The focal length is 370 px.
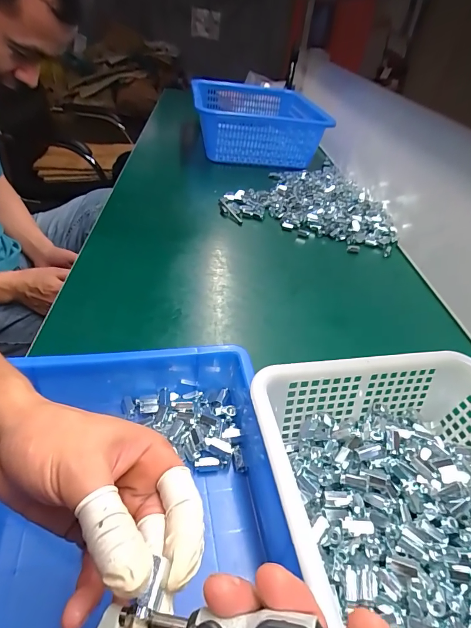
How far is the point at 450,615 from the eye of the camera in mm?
247

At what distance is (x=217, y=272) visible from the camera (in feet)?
1.917

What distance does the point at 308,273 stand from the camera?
597 mm

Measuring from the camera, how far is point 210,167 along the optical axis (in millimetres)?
983

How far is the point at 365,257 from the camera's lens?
67.1 cm

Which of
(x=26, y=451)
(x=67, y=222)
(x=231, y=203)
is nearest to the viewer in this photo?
(x=26, y=451)

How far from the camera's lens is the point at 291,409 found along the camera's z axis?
13.56 inches

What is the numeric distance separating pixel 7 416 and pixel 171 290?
35.4 centimetres

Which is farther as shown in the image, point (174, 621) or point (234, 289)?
point (234, 289)

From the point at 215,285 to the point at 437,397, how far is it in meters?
0.322

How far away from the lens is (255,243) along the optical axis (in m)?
0.668

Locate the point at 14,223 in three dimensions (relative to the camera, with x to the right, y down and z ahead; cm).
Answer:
(-49.2, -20.3, 82.3)

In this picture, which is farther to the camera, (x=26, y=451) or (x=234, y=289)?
(x=234, y=289)

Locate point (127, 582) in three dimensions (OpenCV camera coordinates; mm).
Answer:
(-42, 104, 143)

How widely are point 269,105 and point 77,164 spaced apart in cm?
83.9

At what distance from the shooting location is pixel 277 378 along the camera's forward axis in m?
0.322

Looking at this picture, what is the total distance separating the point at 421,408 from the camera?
389 millimetres

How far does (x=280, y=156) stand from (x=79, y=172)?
0.980 meters

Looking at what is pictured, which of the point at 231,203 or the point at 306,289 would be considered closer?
the point at 306,289

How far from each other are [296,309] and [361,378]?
20.8 centimetres

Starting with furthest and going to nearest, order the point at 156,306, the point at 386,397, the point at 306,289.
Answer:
1. the point at 306,289
2. the point at 156,306
3. the point at 386,397

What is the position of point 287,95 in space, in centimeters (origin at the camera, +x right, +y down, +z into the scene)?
(16.9, -71.0, 119.7)
